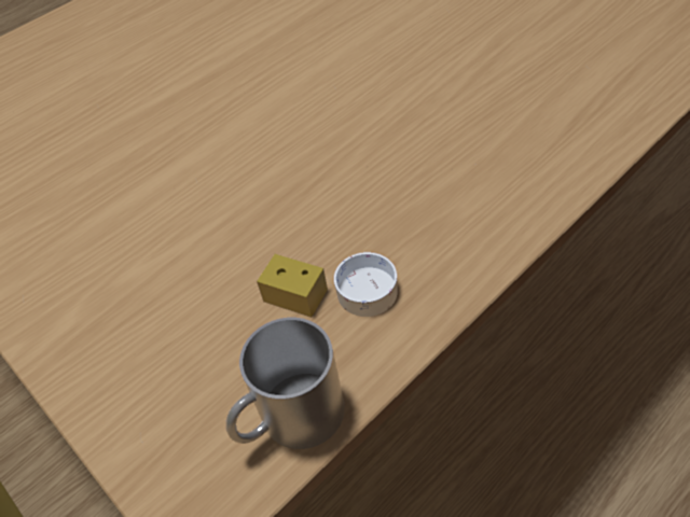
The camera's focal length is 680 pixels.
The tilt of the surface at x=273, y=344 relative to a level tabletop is 90 degrees.
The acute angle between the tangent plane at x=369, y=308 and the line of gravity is 1 degree.
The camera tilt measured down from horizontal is 50 degrees.
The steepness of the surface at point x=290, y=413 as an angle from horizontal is 90 degrees.
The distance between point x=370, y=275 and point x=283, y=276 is 0.108 metres.
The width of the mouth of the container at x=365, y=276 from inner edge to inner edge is 0.068 metres.
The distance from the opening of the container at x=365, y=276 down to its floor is 0.026 metres.
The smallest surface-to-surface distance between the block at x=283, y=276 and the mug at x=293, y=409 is 0.074 metres.
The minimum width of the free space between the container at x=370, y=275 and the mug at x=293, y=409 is 0.086 metres.
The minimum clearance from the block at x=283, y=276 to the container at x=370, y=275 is 0.012 metres.
